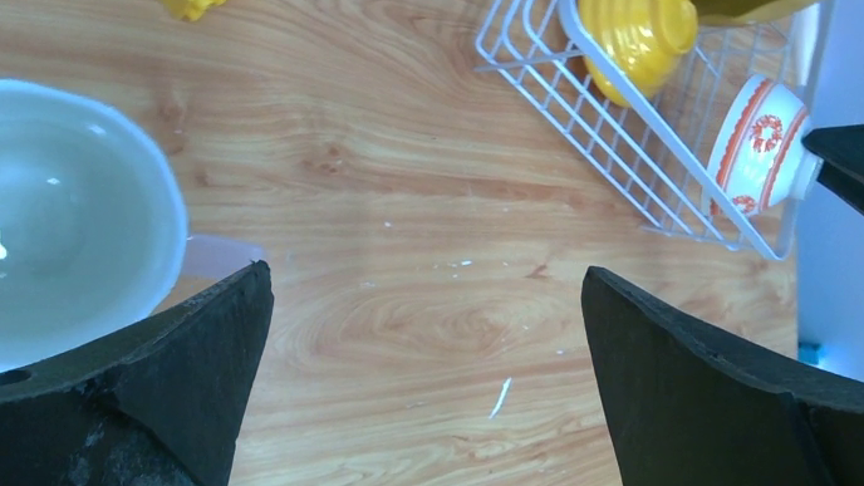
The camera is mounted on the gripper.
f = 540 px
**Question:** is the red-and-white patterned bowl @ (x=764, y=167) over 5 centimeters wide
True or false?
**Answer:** true

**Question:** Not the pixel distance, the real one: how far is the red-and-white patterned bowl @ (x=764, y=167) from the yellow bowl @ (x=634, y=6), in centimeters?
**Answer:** around 15.1 centimeters

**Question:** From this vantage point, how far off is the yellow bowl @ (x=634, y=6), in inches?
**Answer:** around 16.2 inches

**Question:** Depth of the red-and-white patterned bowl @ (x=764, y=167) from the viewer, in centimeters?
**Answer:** around 37.6 centimeters

